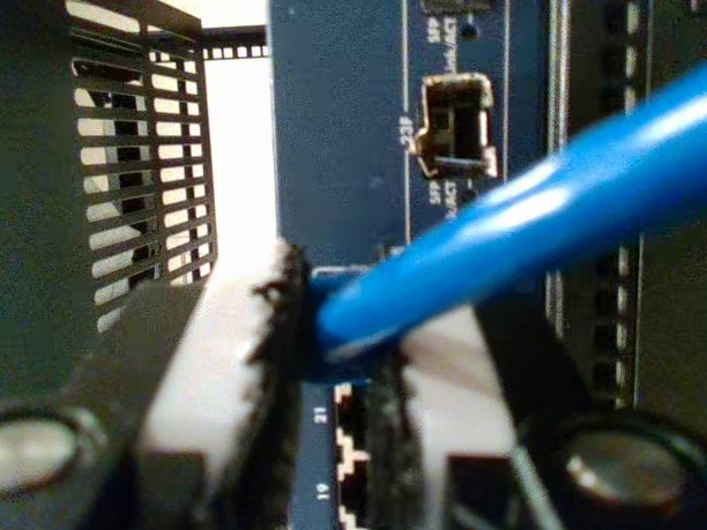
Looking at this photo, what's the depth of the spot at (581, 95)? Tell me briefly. The spot at (581, 95) is at a depth of 10.1 centimetres.
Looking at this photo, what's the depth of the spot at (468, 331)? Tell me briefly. The spot at (468, 331) is at a depth of 8.2 centimetres.
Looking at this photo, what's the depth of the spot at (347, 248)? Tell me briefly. The spot at (347, 248) is at a depth of 11.9 centimetres.
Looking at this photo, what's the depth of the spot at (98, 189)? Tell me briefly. The spot at (98, 189) is at a depth of 35.8 centimetres.
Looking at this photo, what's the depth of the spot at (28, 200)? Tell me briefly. The spot at (28, 200) is at a depth of 30.4 centimetres.
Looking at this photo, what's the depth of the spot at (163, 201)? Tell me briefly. The spot at (163, 201) is at a depth of 44.6 centimetres.
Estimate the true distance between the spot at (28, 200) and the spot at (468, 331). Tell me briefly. From the spot at (28, 200) to the spot at (468, 331) it is 27.2 centimetres.
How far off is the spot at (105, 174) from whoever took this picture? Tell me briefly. From where the picture was taken, the spot at (105, 174) is about 36.5 centimetres away.
